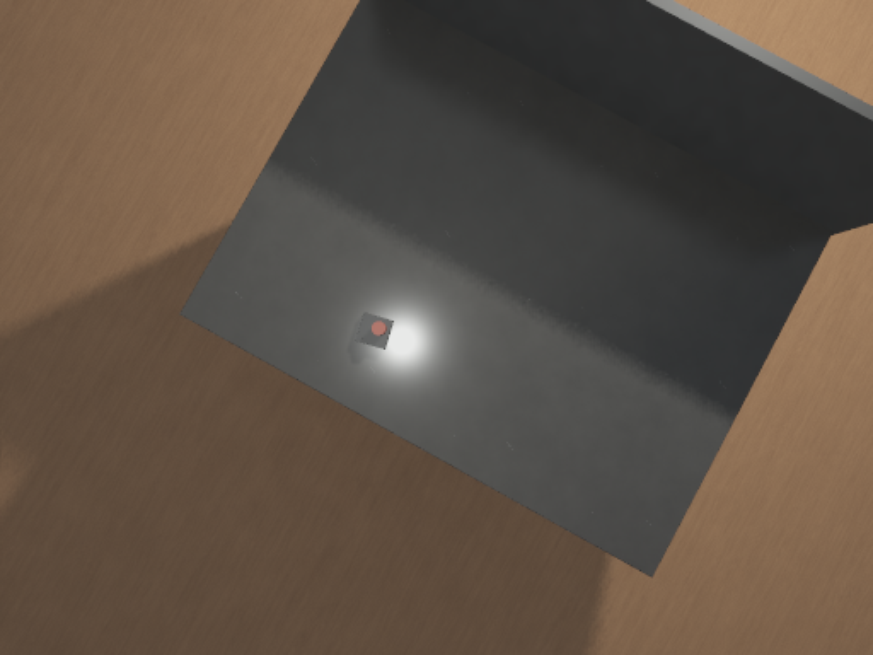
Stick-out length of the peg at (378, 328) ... 2.8 centimeters
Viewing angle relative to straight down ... 3°
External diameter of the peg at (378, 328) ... 2.8 centimeters
